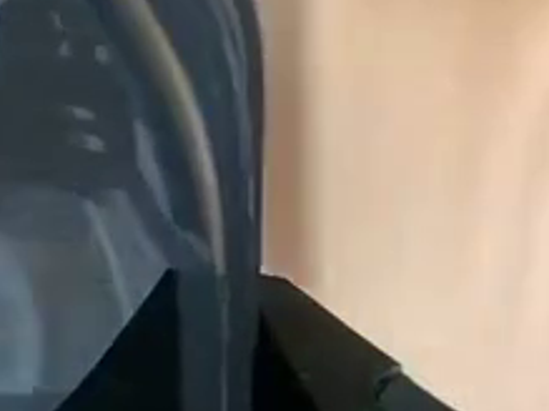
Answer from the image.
From where the picture was taken, pixel (367, 16) is about 14.0in away.
Straight-line distance, pixel (289, 299) to pixel (537, 186): 9.8in.
The photo places pixel (477, 78) at a depth of 13.3in.
